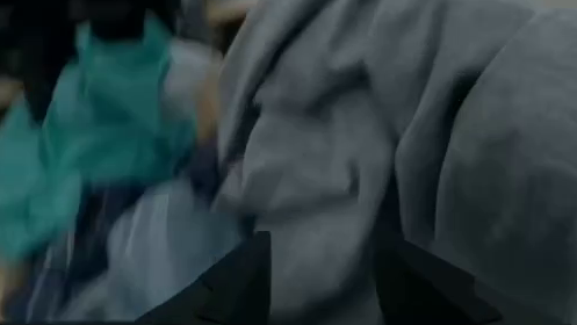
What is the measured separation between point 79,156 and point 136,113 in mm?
72

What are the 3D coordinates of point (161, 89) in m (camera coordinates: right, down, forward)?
(-0.112, -0.064, 0.335)

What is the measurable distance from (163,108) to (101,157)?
0.076 meters

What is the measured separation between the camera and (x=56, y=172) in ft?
1.141

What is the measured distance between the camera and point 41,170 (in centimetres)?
35.5

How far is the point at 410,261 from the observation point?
0.266 feet

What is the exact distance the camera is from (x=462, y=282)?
0.071 m

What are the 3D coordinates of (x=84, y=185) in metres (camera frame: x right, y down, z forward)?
(-0.175, 0.020, 0.317)

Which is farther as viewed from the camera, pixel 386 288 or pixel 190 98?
pixel 190 98

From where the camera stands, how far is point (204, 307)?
6.1 centimetres

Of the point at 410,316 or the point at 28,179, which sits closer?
the point at 410,316

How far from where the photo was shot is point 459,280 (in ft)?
0.235

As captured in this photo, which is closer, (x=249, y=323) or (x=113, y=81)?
(x=249, y=323)

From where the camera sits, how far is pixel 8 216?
349mm

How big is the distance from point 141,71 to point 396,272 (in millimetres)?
303

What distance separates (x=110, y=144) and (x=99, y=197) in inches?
2.81

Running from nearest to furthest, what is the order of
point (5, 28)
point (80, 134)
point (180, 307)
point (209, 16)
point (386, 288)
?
point (180, 307), point (386, 288), point (5, 28), point (80, 134), point (209, 16)

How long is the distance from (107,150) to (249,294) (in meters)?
0.326

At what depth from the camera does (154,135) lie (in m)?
0.351

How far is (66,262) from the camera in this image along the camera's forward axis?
0.290 metres

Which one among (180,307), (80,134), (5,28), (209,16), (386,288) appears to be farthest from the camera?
(209,16)

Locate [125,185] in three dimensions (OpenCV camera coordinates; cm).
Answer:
(-13.7, 1.9, 31.4)

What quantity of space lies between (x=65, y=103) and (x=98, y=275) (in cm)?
16.4
